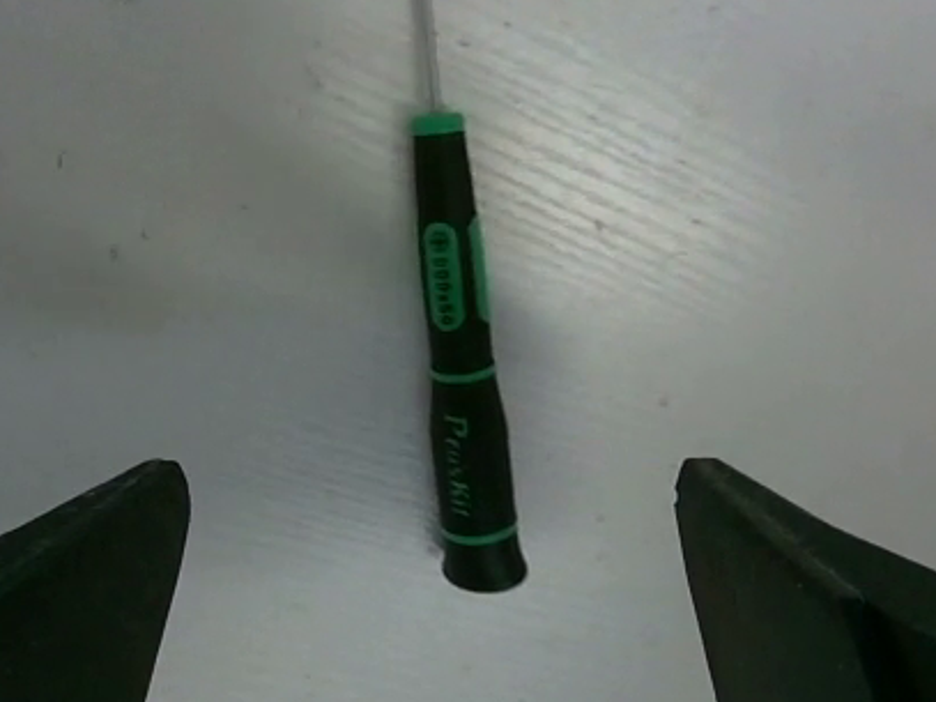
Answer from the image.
Teleop check — nudging the hand 0.9 centimeters forward, would it still be short of the screwdriver? Answer: yes
Sideways move to line up with the screwdriver, please. Answer in centimeters. Answer: 0.7 centimeters to the right
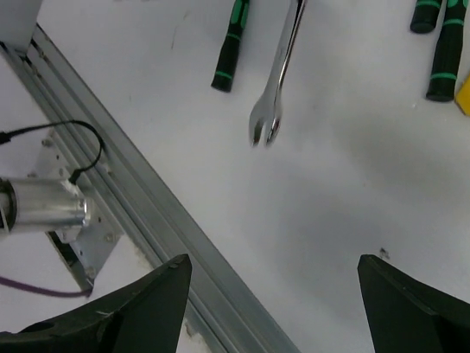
Teleop check — nudging the hand 4 centimeters forward, would it still be short of the wrench? Answer: yes
Sideways move to line up with the wrench, please. Answer in centimeters. Answer: 0.3 centimeters to the left
